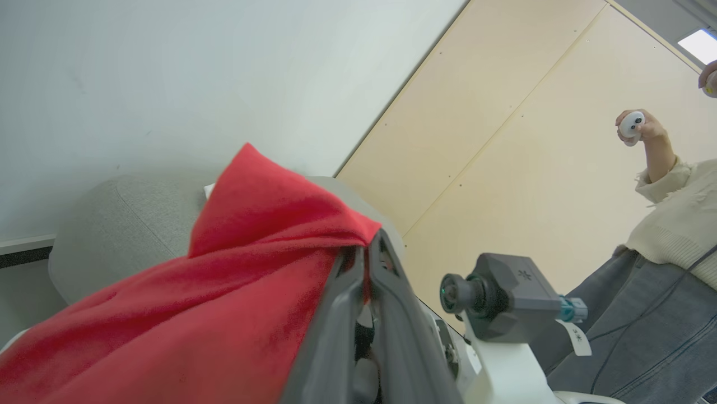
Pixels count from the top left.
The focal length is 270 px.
What's the length of the vector from the spot at pixel <486, 164> to the spot at pixel <584, 116>?
A. 42.1 centimeters
B. 73.4 centimeters
-> A.
What is the direct line distance between the spot at pixel <244, 79> and the spot at pixel <601, 57>?
A. 284.7 centimeters
B. 65.6 centimeters
C. 136.7 centimeters
-> C.
How far is the spot at pixel <244, 79> from where the picture was taken?
A. 29.0 centimeters
B. 105.5 centimeters
C. 68.6 centimeters
D. 44.6 centimeters
-> C.
Can you tell me which is farther away, the spot at pixel <601, 57> or the spot at pixel <508, 57>?
A. the spot at pixel <508, 57>
B. the spot at pixel <601, 57>
-> A.
From where this photo was taken, how far away is the spot at pixel <486, 164>?
A. 220.4 centimeters
B. 389.2 centimeters
C. 124.8 centimeters
D. 687.4 centimeters
-> C.
Not the pixel distance, the real one: how far is the spot at pixel <391, 42> from the spot at pixel <586, 164>?
A. 52.2 centimeters
B. 96.8 centimeters
-> B.
How far away does the spot at pixel <586, 164> sit from the point where this was shot?
A. 61.7 centimeters
B. 111.4 centimeters
-> B.
